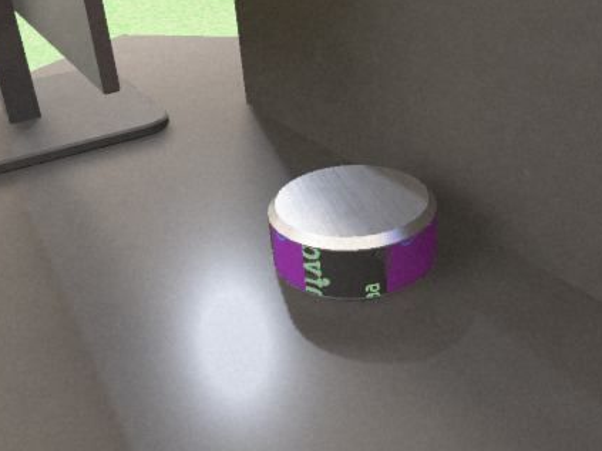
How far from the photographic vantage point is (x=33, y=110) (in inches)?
21.50

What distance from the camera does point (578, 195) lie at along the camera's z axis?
28.3 centimetres

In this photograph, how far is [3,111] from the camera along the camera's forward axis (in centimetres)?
57.3

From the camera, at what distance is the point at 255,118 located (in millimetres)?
536

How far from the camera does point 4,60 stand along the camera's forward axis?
0.52 m

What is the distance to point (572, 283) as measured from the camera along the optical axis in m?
0.30

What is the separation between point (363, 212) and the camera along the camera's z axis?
311 millimetres

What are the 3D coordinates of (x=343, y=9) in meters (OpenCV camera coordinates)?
(0.027, -0.136, 0.393)

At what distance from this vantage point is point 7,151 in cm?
48.8

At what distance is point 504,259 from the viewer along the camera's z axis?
0.33 metres
